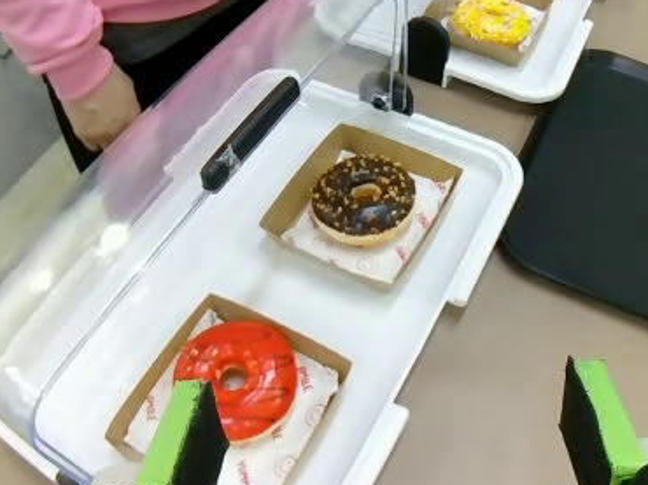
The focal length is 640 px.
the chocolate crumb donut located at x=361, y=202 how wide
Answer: 90 mm
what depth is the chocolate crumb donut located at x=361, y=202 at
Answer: 548 mm
